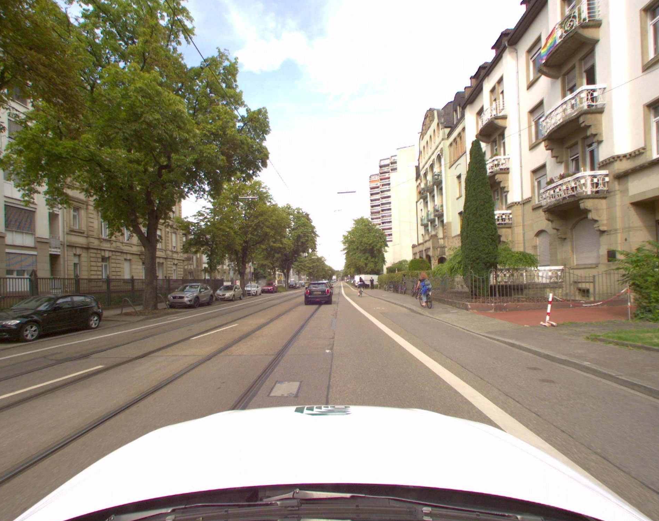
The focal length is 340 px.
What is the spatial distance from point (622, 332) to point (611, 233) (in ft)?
29.7

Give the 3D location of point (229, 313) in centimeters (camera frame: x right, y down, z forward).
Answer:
(-498, 260, 1646)

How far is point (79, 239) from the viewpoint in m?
26.4

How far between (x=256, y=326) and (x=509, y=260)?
39.2ft

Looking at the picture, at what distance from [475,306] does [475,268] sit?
2.08 metres

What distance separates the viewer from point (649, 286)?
30.5 ft

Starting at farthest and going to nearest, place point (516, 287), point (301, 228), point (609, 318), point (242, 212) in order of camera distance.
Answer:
point (301, 228) > point (242, 212) > point (516, 287) > point (609, 318)

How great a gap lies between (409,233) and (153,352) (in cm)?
5955

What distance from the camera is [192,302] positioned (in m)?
21.8

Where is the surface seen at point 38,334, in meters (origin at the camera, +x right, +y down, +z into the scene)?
(-9.50, 2.38, 10.57)

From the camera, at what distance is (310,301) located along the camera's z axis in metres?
20.4

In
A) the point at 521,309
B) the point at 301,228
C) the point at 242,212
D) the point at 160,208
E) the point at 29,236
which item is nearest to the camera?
the point at 521,309

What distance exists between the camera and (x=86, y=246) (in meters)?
26.8

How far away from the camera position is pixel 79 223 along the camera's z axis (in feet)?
87.0

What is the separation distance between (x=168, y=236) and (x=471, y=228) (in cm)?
3573

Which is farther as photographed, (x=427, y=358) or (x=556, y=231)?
(x=556, y=231)

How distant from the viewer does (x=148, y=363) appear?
623cm

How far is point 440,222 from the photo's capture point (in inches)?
1481

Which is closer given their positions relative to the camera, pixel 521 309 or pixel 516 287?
pixel 521 309

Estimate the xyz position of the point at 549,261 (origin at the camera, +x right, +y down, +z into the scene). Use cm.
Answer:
(1219, 9, 1929)

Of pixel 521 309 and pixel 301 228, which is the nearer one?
pixel 521 309

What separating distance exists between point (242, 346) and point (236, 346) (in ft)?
0.46

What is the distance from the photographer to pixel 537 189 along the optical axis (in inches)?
803
